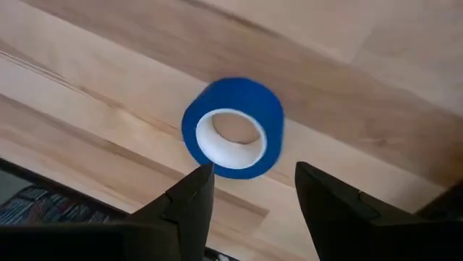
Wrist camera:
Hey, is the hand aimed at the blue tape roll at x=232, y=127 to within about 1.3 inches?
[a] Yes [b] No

a

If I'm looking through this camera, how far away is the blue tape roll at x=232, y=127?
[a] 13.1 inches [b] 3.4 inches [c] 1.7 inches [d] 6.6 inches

d

